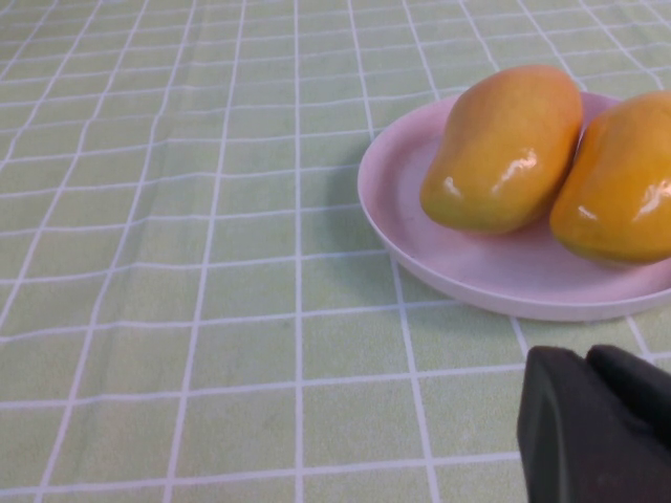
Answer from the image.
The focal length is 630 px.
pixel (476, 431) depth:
237 mm
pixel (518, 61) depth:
461 mm
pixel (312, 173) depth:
375 mm
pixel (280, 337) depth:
280 mm
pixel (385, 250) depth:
318 mm
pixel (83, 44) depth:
552 mm
